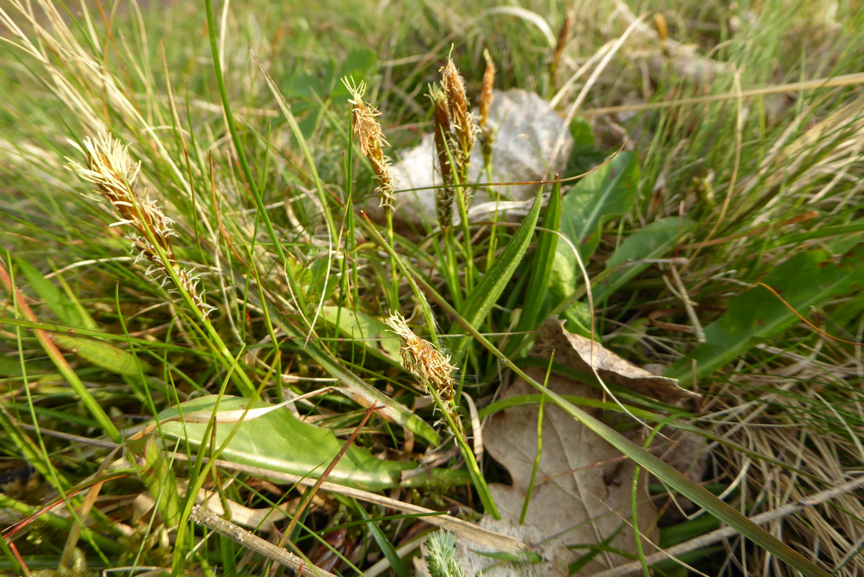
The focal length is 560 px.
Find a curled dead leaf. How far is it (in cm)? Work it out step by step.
Location: (604, 364)
Opposite edges: (538, 334), (697, 397)
Apparent size = √((697 - 538)² + (397 - 334)²) = 171 px
Real size ≈ 3.0 cm
Depth = focal length · real size / apparent size = 560 · 3.0 / 171 = 9.8 cm
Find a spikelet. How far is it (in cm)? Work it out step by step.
Location: (134, 210)
Opposite edges: (86, 137), (205, 315)
Apparent size = √((205 - 86)² + (315 - 137)²) = 214 px
Real size ≈ 2.6 cm
Depth = focal length · real size / apparent size = 560 · 2.6 / 214 = 6.8 cm
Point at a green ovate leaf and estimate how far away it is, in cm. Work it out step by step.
Location: (286, 445)
Opposite edges: (162, 412), (400, 476)
Apparent size = √((400 - 162)² + (476 - 412)²) = 246 px
Real size ≈ 4.0 cm
Depth = focal length · real size / apparent size = 560 · 4.0 / 246 = 9.1 cm
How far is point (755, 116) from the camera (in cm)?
13.9
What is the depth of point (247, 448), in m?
0.09
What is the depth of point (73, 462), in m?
0.10
